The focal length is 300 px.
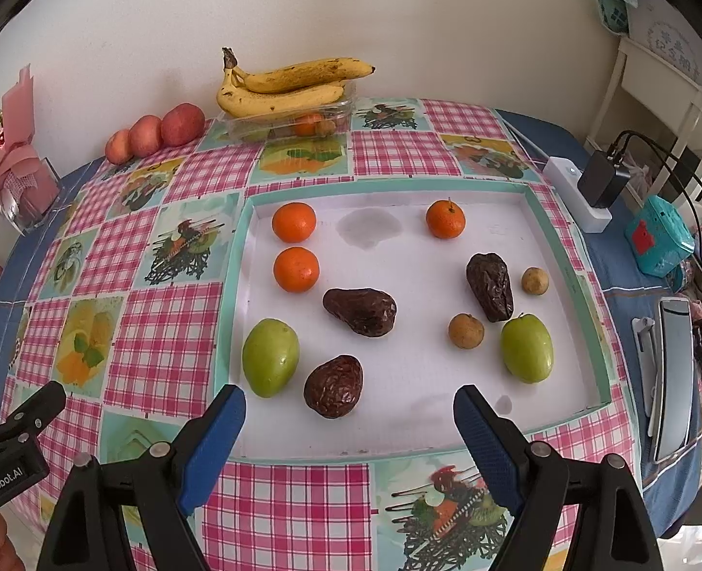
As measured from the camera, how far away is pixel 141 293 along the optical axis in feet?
0.842

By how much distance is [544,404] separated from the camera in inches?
7.25

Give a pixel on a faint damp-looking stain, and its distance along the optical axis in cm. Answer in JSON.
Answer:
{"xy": [368, 227], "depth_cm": 27.7}

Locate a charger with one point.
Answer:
[600, 178]

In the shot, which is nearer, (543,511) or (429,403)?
(543,511)

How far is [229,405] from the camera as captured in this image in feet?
0.307

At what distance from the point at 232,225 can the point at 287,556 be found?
307mm

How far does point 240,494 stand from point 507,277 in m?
0.262

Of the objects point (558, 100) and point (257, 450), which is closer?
point (257, 450)

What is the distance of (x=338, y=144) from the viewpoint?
358 millimetres

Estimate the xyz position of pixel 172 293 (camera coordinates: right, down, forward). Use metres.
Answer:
(-0.174, 0.005, 0.253)

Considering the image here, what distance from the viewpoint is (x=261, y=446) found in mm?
181

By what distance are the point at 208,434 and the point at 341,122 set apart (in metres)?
0.396

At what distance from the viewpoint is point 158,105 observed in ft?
1.355

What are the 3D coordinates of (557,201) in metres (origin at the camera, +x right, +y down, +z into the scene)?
(0.254, -0.109, 0.294)

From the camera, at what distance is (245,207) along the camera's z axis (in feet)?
0.866

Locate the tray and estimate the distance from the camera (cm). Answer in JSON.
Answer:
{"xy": [518, 246], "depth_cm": 26.1}

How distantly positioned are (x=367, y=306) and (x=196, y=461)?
0.500 feet

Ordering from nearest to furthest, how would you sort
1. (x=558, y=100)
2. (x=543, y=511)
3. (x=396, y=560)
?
(x=543, y=511)
(x=396, y=560)
(x=558, y=100)

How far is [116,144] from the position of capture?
383 mm
